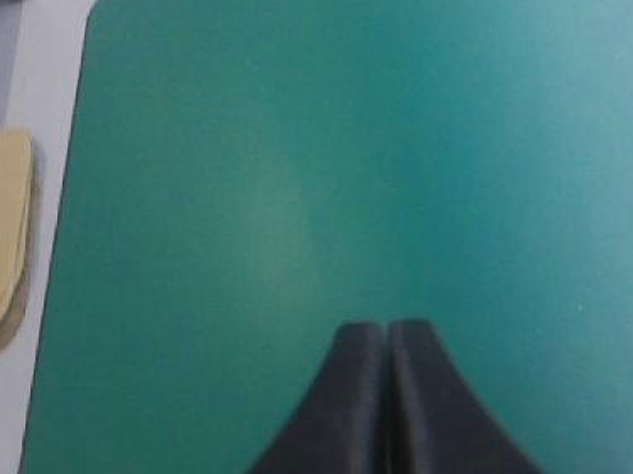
Say whether the spot at pixel x=36, y=461 sits closer to the lens than the spot at pixel x=481, y=412 does. No
depth of the spot at pixel x=220, y=93
Use centimetres. About 59 centimeters
Guess how far the spot at pixel x=259, y=274 is from the lens. Use centimetres. About 52 centimeters
